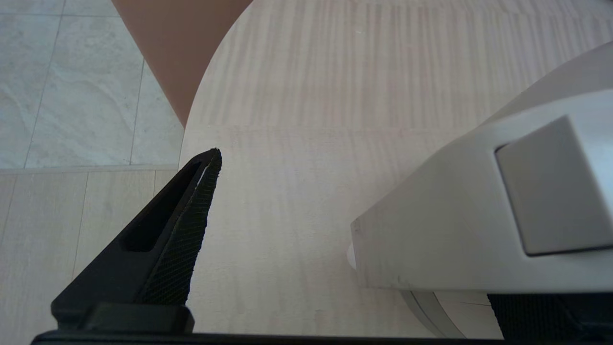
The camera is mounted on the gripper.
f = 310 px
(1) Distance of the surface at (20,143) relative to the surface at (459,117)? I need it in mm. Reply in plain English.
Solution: The distance separating the surface at (459,117) and the surface at (20,143) is roughly 1261 mm.
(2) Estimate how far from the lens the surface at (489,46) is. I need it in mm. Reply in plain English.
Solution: From the lens, the surface at (489,46) is about 295 mm away.
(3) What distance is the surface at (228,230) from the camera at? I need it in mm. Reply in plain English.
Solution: From the viewpoint of this photo, the surface at (228,230) is 212 mm away.
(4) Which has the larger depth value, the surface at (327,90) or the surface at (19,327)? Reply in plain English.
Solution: Measured from the camera, the farther of the surface at (327,90) and the surface at (19,327) is the surface at (19,327).
